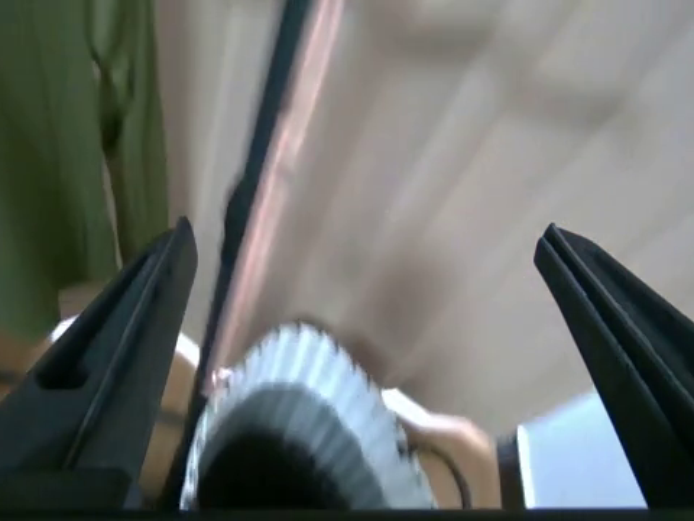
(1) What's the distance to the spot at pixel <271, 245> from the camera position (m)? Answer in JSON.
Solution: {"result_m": 0.88}
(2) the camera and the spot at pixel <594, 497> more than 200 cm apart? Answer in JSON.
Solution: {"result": false}
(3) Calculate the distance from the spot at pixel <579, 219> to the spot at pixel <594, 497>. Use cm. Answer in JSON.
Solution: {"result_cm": 63}
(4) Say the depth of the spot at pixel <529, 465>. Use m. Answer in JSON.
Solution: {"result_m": 1.14}
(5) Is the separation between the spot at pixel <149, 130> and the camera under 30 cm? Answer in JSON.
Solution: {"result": false}
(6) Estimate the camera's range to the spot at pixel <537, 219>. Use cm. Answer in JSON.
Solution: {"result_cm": 72}
